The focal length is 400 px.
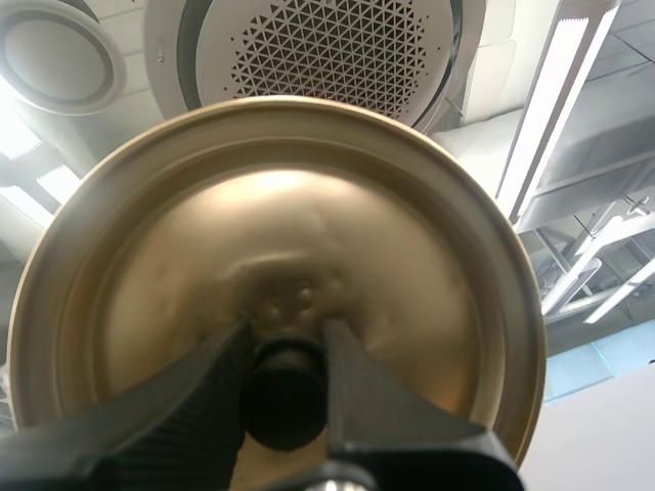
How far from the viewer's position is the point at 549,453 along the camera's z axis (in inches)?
19.85

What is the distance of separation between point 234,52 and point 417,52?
1.612 feet

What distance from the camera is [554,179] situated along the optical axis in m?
2.420

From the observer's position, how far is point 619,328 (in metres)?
5.407

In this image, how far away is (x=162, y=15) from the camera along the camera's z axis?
849 millimetres

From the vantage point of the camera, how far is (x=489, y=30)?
1.357m

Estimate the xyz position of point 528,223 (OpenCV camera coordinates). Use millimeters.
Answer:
(1376, -150, 2814)

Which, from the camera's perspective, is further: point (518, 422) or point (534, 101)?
point (534, 101)

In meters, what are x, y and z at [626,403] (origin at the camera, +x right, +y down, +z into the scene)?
(0.389, 0.212, 0.525)

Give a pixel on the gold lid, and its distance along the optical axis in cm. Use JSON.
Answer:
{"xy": [277, 235], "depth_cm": 13.7}

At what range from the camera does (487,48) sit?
1.489 m

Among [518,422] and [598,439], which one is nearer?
[518,422]

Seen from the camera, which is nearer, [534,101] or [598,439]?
[598,439]

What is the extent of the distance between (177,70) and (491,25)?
1038 mm

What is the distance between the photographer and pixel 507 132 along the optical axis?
2199 mm

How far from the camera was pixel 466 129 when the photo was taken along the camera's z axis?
7.255 feet

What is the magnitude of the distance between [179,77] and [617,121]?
2320 millimetres

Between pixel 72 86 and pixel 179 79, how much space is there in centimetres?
29.5
